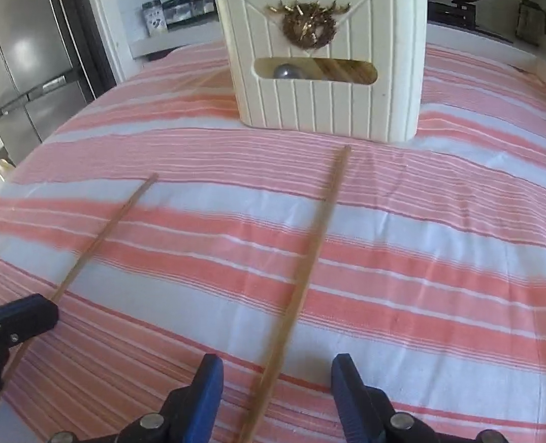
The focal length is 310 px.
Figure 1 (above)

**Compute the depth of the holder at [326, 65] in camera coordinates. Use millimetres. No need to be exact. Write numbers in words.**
two hundred eight millimetres

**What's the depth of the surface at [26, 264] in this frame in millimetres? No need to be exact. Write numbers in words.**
one hundred eighty-nine millimetres

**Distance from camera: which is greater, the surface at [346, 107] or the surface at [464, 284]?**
the surface at [346, 107]

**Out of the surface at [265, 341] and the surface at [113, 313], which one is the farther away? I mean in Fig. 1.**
the surface at [113, 313]

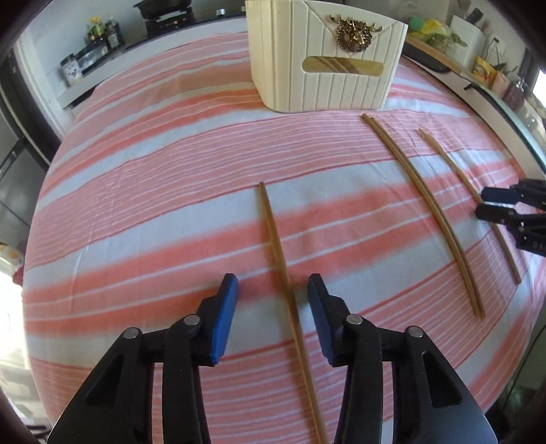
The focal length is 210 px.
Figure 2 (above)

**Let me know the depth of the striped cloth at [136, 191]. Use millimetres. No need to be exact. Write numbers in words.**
one hundred fifty-six millimetres

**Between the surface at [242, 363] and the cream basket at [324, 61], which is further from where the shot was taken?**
the cream basket at [324, 61]

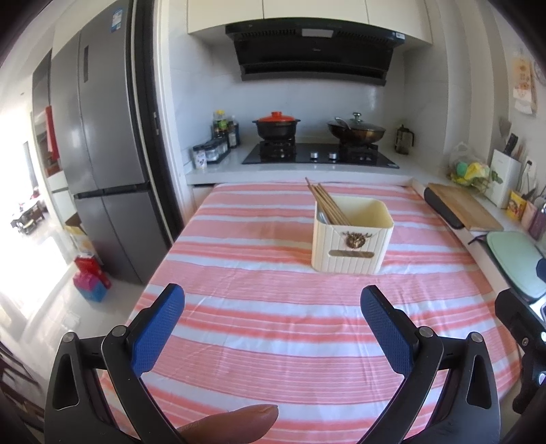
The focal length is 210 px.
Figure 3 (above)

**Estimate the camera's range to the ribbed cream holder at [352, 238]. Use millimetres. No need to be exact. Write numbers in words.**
three hundred seventy-six millimetres

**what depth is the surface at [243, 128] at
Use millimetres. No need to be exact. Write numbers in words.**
one thousand two hundred seventy-two millimetres

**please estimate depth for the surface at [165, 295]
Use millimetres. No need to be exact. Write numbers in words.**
ninety-two millimetres

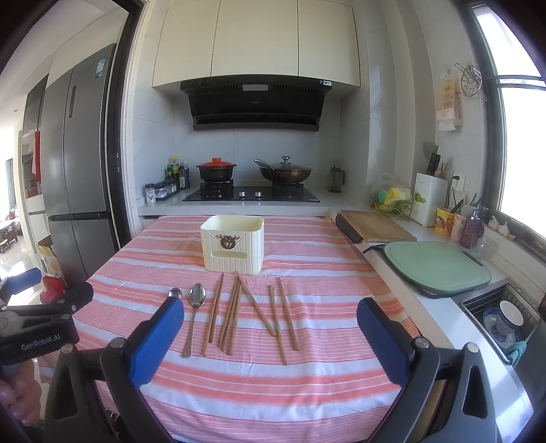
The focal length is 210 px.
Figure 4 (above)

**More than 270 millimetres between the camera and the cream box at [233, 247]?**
yes

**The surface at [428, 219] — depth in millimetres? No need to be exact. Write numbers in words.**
seven hundred ninety millimetres

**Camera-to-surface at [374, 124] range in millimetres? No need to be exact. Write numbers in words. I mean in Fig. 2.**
one hundred eighty-nine millimetres

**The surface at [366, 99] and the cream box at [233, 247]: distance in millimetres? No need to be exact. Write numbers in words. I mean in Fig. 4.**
one thousand eighty millimetres

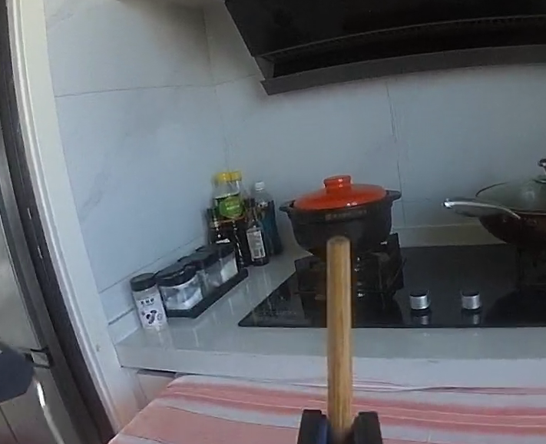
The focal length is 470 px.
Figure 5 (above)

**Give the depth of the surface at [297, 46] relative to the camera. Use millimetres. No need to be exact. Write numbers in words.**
one thousand forty-one millimetres

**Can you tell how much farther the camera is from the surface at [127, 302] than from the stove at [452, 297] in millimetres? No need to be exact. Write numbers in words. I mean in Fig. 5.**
one hundred fifty-six millimetres

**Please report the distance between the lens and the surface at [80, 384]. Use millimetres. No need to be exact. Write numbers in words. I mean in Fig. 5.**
eight hundred seventy-seven millimetres

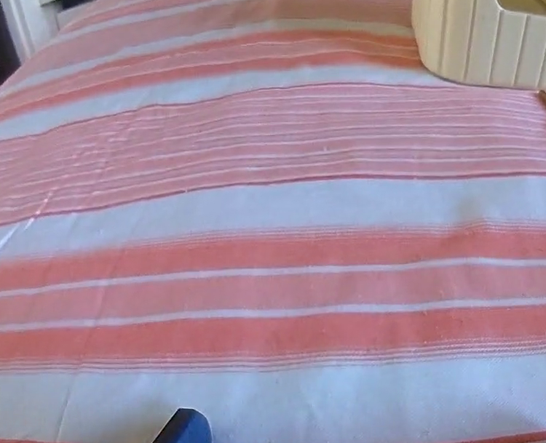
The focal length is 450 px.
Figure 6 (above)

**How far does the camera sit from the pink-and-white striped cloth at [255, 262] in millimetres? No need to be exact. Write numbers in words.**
one hundred fifty-three millimetres

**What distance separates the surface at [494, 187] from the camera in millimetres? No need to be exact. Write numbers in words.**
one hundred sixty-three millimetres

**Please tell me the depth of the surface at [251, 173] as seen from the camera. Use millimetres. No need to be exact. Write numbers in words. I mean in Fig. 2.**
one hundred sixty millimetres

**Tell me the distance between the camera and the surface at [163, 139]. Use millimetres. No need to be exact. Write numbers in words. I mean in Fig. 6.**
two hundred twenty-one millimetres

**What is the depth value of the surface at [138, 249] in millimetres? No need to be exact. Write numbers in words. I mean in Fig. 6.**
one hundred sixty-seven millimetres

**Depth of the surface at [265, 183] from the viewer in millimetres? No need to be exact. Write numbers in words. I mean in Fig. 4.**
one thousand five hundred ten millimetres

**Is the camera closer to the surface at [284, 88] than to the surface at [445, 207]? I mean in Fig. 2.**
no

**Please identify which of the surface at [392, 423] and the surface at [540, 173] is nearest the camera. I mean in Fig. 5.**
the surface at [392, 423]

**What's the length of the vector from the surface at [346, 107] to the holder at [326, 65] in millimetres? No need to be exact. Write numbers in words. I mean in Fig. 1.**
thirty-six millimetres

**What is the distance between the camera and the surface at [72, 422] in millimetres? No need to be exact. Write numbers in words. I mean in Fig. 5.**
nine hundred fifty-four millimetres

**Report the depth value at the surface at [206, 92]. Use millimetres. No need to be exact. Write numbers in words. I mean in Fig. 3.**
nine hundred ninety-seven millimetres

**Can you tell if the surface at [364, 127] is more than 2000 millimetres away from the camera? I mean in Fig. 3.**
no

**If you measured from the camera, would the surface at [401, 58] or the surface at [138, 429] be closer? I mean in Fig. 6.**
the surface at [138, 429]

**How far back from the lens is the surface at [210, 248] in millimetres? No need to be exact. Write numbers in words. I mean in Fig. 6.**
one hundred sixty-one millimetres

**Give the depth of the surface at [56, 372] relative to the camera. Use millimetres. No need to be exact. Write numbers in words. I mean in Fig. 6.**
one hundred thirty-four millimetres

